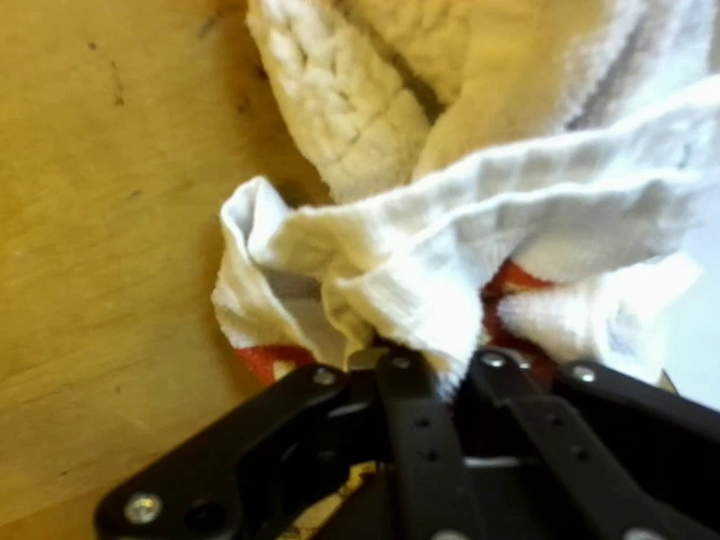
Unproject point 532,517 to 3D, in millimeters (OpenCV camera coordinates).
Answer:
(26, 38, 86)

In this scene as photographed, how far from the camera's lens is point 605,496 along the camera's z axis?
8.0 centimetres

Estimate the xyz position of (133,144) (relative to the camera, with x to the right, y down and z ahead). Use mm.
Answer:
(-64, -35, 150)

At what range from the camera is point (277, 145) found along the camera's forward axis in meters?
0.156

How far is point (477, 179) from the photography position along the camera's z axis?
0.122 meters

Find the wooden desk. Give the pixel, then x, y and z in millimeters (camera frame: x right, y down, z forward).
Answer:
(25, 262), at (-100, -2, 158)

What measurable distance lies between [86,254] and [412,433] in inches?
4.57

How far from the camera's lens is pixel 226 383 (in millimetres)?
182

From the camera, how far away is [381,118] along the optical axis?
0.478ft

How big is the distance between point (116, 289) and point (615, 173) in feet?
0.457

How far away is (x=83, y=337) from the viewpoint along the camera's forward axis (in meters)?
0.169

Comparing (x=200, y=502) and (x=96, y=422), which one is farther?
(x=96, y=422)

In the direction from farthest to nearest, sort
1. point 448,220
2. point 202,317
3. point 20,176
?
point 202,317, point 20,176, point 448,220

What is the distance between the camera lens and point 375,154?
0.146m

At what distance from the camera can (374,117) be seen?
0.476ft

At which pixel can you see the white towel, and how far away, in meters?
[376, 233], 0.125 meters

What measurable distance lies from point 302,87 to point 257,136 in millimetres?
22

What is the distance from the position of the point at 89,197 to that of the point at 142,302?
0.035 m

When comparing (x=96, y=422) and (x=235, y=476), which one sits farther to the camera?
(x=96, y=422)
